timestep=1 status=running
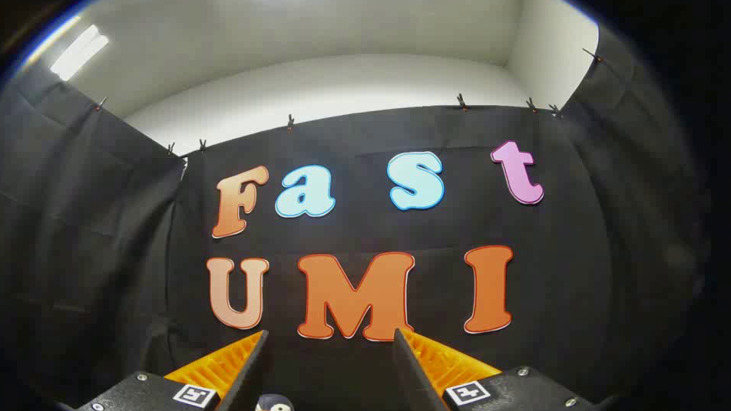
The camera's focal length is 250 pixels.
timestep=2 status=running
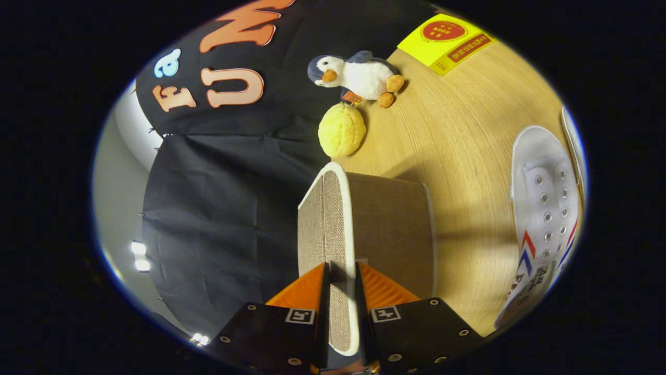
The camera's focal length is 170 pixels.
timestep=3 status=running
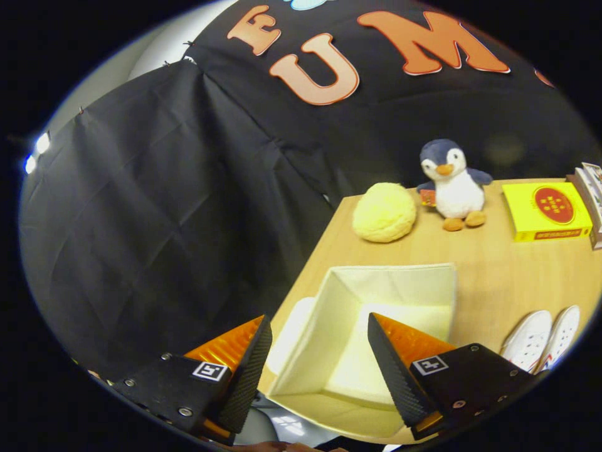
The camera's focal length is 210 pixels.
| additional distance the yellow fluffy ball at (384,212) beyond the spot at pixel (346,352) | 124 mm. |
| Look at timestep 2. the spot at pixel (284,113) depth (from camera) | 774 mm. |
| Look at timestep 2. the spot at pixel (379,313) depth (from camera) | 62 mm. |
